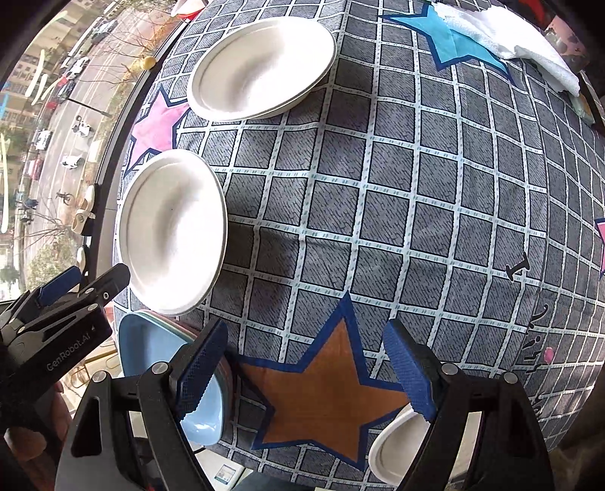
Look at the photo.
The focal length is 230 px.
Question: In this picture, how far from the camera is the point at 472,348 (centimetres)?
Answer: Roughly 17.4 centimetres.

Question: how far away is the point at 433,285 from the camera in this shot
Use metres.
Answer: Roughly 0.184 metres.

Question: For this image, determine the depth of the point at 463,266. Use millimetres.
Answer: Roughly 176 millimetres.

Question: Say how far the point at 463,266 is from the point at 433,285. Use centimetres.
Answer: Roughly 3.6 centimetres.

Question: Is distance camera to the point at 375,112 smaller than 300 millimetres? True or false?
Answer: True.

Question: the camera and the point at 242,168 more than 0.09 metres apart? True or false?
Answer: True.

